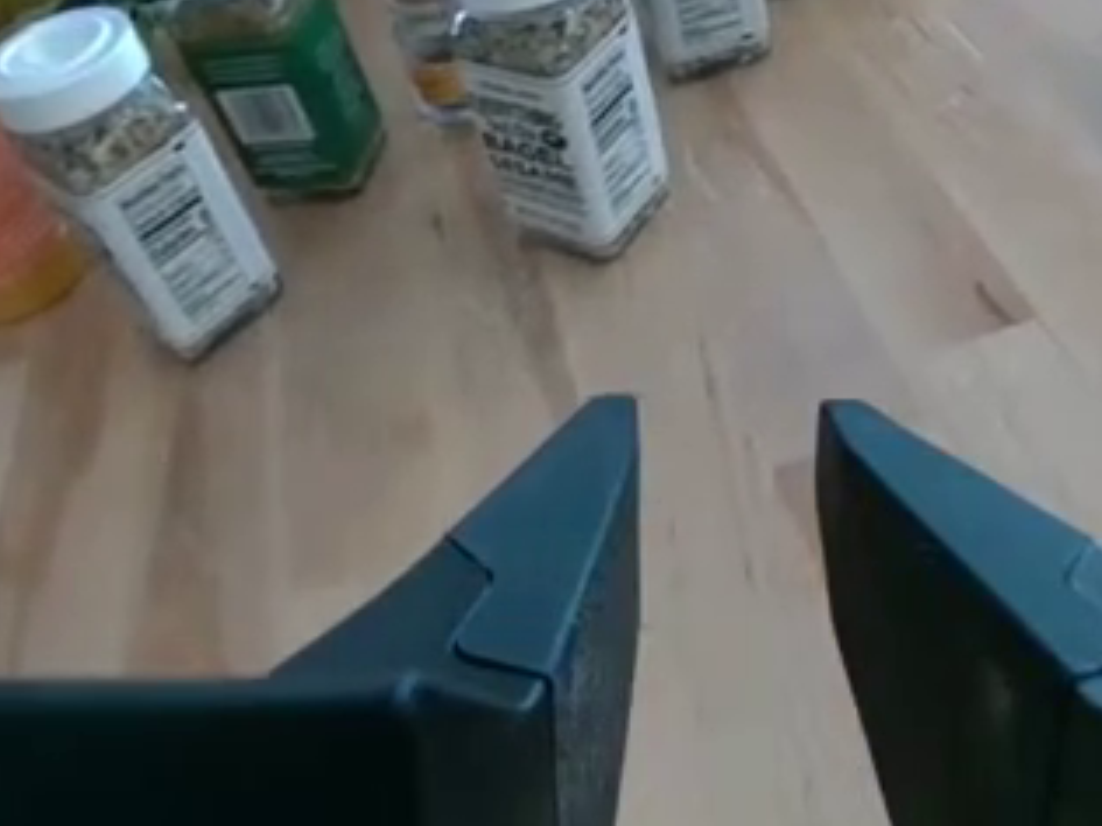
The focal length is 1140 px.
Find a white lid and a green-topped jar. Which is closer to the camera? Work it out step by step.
White lid: pixel (64, 68), depth ≈ 30.9 cm
Green-topped jar: pixel (250, 15), depth ≈ 37.0 cm
Compare the depths: 30.9 < 37.0
Closer to the camera: white lid
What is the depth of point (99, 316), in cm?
39.7
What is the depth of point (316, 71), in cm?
38.9
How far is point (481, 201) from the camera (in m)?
0.405
